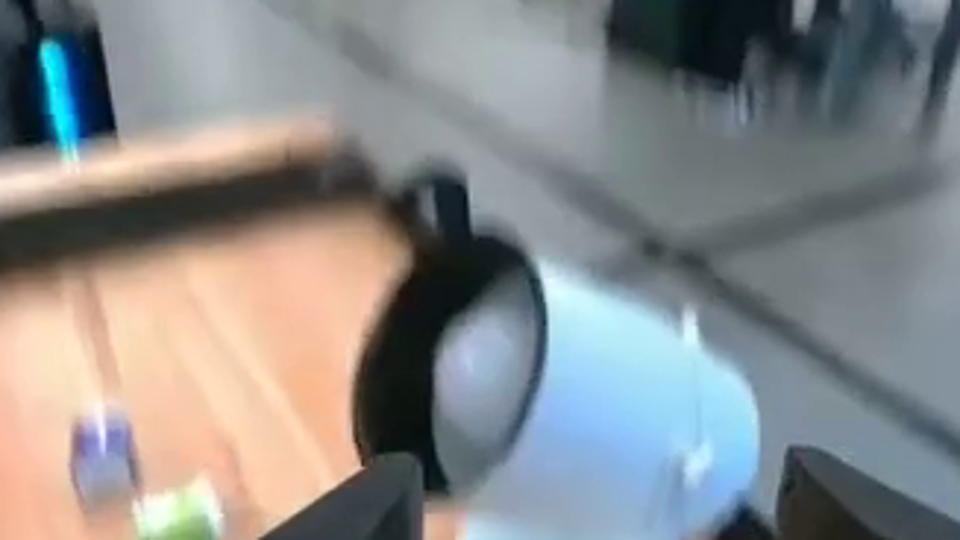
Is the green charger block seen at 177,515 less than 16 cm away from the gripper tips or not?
no

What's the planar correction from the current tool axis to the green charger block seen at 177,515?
left by 16.9 cm; down by 17.7 cm

